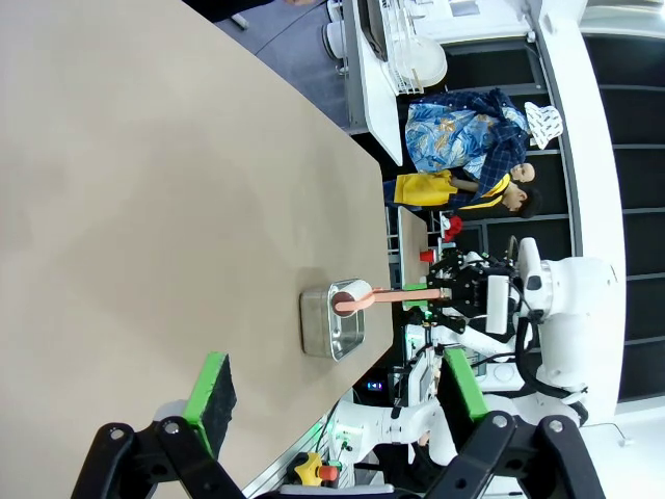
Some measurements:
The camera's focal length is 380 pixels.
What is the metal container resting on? the beige tabletop
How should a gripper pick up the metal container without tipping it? Grip its rim gently and keep it level.
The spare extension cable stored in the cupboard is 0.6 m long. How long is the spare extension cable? 0.6 m
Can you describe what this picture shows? A sideways view from a gripper with green-lined fingers shows a beige table with a metal container on it, a white robot arm holding a pinkish tool over the container, and people standing in the background.
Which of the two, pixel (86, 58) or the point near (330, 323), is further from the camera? the point near (330, 323)
